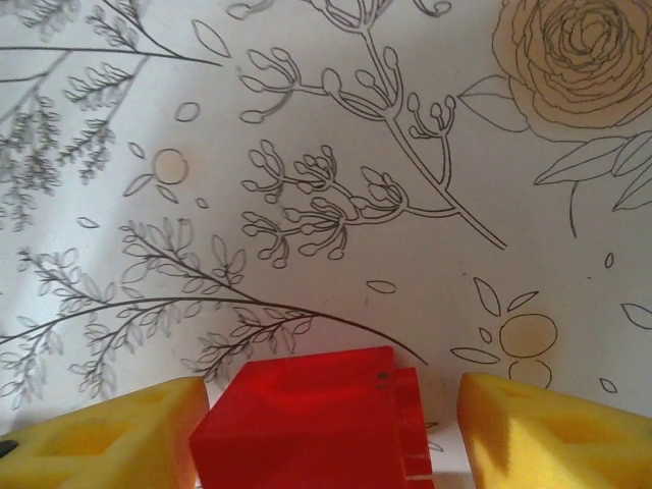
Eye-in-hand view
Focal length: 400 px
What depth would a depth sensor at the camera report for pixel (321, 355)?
9.8 cm
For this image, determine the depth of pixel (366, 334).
9.7 cm
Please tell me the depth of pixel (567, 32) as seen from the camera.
8.0 cm
